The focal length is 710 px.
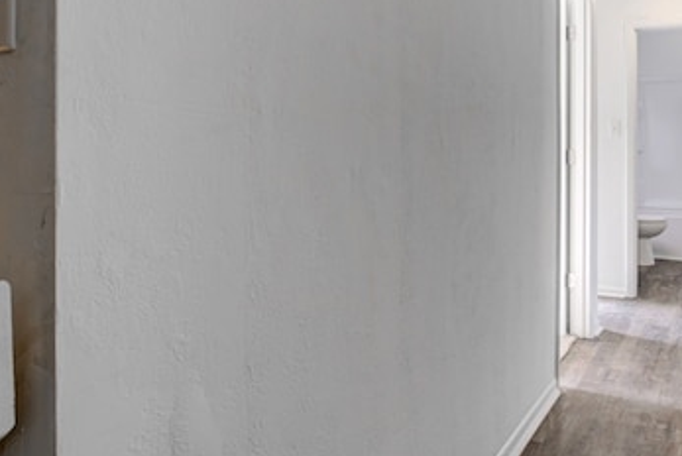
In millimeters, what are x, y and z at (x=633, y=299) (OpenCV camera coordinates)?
(2060, 500, 4930)

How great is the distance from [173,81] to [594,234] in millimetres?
3523

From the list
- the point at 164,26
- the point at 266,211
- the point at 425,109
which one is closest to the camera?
the point at 164,26

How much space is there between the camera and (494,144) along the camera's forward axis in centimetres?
219

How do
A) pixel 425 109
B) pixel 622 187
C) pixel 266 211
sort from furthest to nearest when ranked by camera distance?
1. pixel 622 187
2. pixel 425 109
3. pixel 266 211

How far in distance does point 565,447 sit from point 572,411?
371mm

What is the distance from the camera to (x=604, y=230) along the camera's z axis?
4.93 m

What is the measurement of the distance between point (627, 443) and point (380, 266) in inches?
66.0

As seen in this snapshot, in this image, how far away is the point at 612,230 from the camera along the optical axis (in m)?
4.91

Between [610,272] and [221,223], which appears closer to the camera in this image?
[221,223]

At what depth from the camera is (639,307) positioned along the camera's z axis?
4.73 meters

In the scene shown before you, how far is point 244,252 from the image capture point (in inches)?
42.7

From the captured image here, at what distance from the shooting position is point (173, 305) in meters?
0.96

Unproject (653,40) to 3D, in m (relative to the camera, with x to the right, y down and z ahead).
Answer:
(3.16, -1.89, 6.82)

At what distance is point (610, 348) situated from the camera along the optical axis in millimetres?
3842

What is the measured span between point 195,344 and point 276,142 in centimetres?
34

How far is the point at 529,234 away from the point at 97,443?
2090mm

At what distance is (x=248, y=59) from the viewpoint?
1.06 metres

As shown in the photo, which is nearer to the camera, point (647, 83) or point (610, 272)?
point (610, 272)

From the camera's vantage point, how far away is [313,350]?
1285mm

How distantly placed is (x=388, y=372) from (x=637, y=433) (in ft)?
5.37

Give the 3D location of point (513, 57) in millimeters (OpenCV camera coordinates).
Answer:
(605, -594, 2402)
